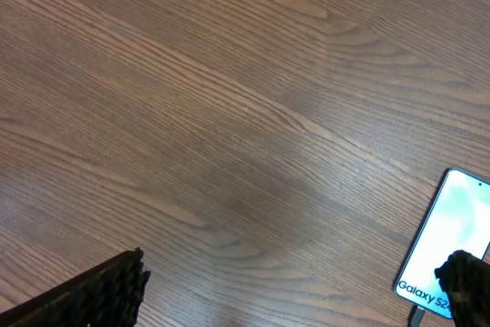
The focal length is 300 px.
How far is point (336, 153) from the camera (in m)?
0.34
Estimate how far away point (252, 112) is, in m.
0.34
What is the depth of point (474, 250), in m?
0.33
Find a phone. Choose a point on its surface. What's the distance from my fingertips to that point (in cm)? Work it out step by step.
Where the fingertips would meet: pixel (281, 269), depth ~ 9.5 cm
Phone: pixel (470, 204), depth ~ 32.9 cm
Ahead = object depth - fingertip depth = 32.9 - 9.5 = 23.4 cm
Right of the fingertips ~ 21.0 cm
Down from the fingertips ~ 1.1 cm
Total distance = sqrt(ahead**2 + right**2 + down**2) = sqrt(23.4**2 + 21.0**2 + 1.1**2) = 31.5 cm
